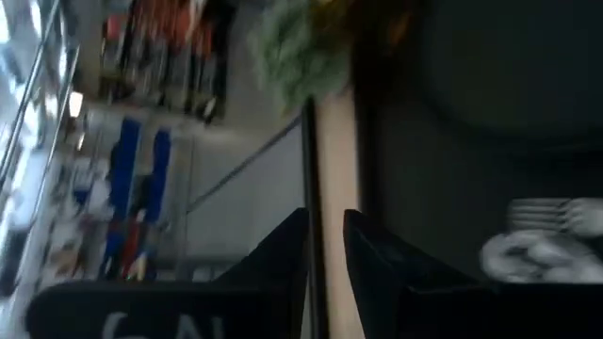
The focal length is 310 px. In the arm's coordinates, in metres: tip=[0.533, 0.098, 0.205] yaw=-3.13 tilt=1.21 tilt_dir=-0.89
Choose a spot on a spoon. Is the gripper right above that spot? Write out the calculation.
Spoon: pixel (523, 259)
Where the gripper would land: (575, 270)
Error right in the picture ≈ -0.025 m
Error up in the picture ≈ 0.011 m
Picture right, in the arm's axes = (cos(yaw), sin(yaw)) = (cos(-3.13), sin(-3.13)) = (-1.000, -0.012)
Picture up, in the arm's axes = (-sin(yaw), cos(yaw)) = (0.012, -1.000)
Move = error right × picture right + error up × picture up = -0.025 × (-1.000, -0.012) + 0.011 × (0.012, -1.000) = (0.025, -0.011) m
Target = tip + move = (0.533, 0.098) + (0.025, -0.011) = (0.558, 0.087) m
Distance to move = √(0.025² + (-0.011)²) = 0.027 m
Lined up (within 0.02 m)? 0.027 ≥ 0.02, so no
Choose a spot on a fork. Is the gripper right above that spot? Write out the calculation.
Fork: pixel (556, 216)
Where the gripper would land: (575, 270)
Error right in the picture ≈ 0.000 m
Error up in the picture ≈ 0.039 m
Picture right, in the arm's axes = (cos(yaw), sin(yaw)) = (cos(-3.13), sin(-3.13)) = (-1.000, -0.012)
Picture up, in the arm's axes = (-sin(yaw), cos(yaw)) = (0.012, -1.000)
Move = error right × picture right + error up × picture up = 0.000 × (-1.000, -0.012) + 0.039 × (0.012, -1.000) = (0.000, -0.039) m
Target = tip + move = (0.533, 0.098) + (0.000, -0.039) = (0.533, 0.059) m
Distance to move = √(0.000² + (-0.039)²) = 0.039 m
Lined up (within 0.02 m)? 0.039 ≥ 0.02, so no
